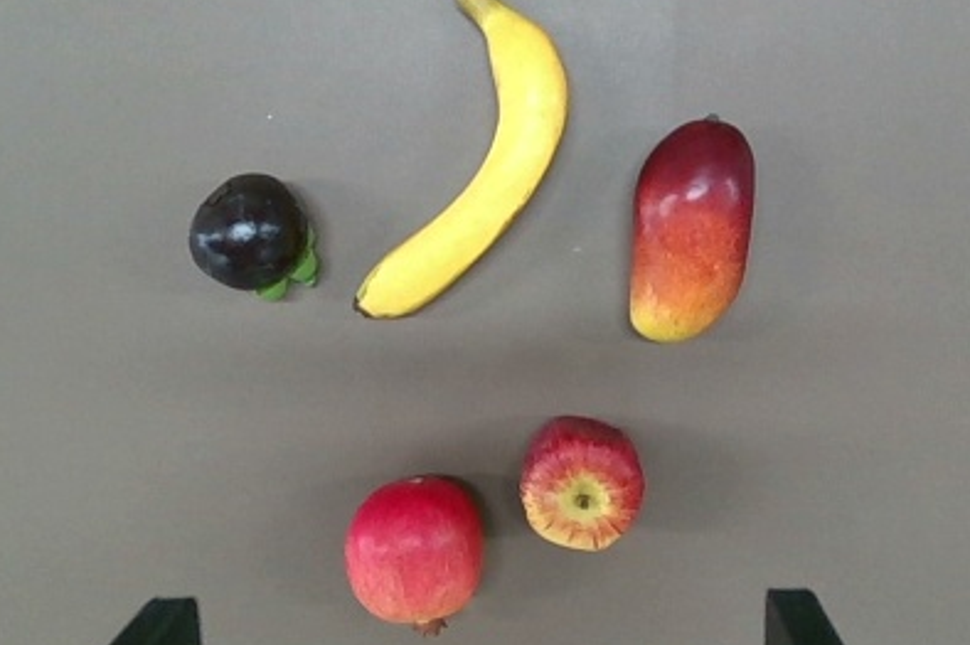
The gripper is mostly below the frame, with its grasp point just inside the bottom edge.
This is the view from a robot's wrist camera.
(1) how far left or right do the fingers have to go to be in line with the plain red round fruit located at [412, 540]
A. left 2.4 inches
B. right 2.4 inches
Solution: A
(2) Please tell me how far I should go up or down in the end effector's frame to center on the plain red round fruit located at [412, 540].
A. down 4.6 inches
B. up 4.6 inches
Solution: A
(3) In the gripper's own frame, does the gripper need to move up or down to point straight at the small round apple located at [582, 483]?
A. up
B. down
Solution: B
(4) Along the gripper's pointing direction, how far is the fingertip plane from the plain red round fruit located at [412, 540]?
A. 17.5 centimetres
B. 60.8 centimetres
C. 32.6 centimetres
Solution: C
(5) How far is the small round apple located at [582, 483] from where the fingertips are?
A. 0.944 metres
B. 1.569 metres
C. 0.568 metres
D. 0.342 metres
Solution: D
